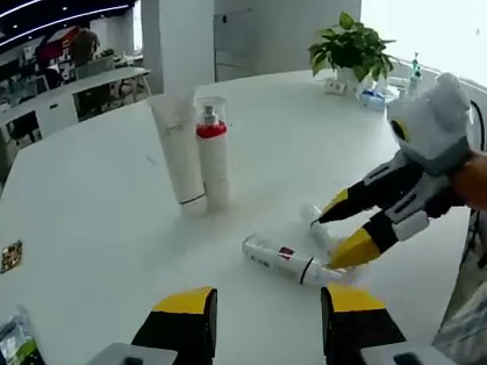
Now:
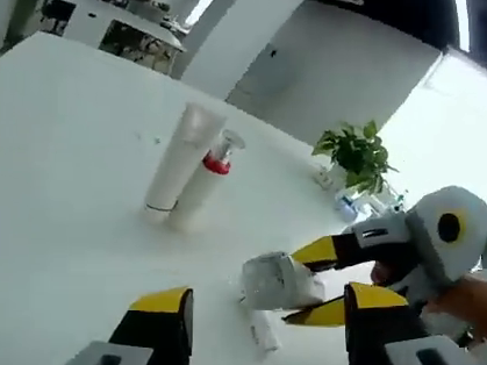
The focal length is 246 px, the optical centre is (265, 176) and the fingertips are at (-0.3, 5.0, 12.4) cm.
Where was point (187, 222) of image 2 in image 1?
[224, 195]
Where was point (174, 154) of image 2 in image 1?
[169, 146]
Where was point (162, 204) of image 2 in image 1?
[192, 193]
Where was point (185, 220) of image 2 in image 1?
[220, 194]
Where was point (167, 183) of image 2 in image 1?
[182, 173]
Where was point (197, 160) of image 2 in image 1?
[193, 139]
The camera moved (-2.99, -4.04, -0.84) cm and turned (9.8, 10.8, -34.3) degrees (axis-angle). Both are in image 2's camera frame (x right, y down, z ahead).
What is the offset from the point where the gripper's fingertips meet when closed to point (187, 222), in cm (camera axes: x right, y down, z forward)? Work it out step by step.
In image 1: (224, 195)
Lens distortion: too large to triangulate
Depth by eye: about 35.2 cm
Right of the camera: about -11.7 cm
Down from the camera: about 6.9 cm
From the fingertips = (right, down, depth) - fingertips = (-11.7, 6.9, 35.2) - (-0.3, 5.0, 12.4) = (-11.4, 1.9, 22.8) cm
Between the fingers? no
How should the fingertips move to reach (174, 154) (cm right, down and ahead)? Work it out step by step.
In image 1: (169, 146)
Lens distortion: too large to triangulate
Depth by eye: about 27.1 cm
Right of the camera: about -10.5 cm
Down from the camera: about -2.6 cm
From the fingertips = (right, down, depth) - fingertips = (-10.5, -2.6, 27.1) - (-0.3, 5.0, 12.4) = (-10.2, -7.6, 14.7) cm
Between the fingers? no
